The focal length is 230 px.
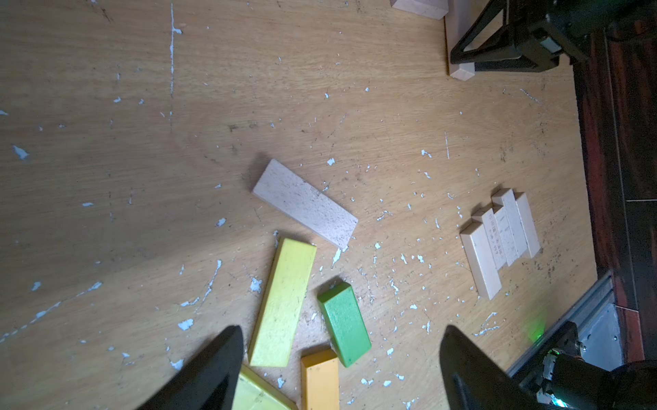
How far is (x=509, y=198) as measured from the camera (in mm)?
322

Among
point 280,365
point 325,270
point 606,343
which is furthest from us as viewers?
point 606,343

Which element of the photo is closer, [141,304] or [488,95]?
[141,304]

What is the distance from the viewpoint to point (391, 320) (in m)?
0.24

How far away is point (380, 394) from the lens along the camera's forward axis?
232 millimetres

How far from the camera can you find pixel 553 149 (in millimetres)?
411

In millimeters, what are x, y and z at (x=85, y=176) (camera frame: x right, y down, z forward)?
(-151, -17, 139)

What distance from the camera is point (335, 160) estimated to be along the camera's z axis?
0.707 ft

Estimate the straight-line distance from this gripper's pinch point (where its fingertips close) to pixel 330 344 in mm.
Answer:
132

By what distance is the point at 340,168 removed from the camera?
0.716 feet

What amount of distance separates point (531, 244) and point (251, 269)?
392 mm

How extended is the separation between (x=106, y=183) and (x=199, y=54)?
0.10 m

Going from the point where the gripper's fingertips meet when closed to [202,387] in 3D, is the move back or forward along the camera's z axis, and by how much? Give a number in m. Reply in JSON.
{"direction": "back", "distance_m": 0.026}

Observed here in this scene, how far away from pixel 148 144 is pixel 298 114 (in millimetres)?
110

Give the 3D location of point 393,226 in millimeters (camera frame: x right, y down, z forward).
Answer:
(61, 19, 244)

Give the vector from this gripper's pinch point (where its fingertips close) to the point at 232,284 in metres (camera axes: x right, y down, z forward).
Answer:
(-0.078, 0.005, 0.079)

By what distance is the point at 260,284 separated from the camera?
0.603 feet

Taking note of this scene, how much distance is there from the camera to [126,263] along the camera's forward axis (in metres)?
0.15

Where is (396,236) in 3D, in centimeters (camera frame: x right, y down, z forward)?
(6.5, 3.0, 24.6)

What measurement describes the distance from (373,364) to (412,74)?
11.57 inches

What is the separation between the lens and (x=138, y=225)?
0.492 ft

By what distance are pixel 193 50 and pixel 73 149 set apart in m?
0.10

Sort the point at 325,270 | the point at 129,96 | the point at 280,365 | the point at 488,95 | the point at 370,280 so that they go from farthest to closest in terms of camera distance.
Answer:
the point at 488,95, the point at 370,280, the point at 325,270, the point at 280,365, the point at 129,96

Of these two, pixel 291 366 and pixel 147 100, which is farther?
pixel 291 366

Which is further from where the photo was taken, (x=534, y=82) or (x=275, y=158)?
(x=534, y=82)

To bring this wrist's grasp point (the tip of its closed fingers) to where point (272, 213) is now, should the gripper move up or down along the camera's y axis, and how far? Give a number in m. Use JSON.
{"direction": "up", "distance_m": 0.046}
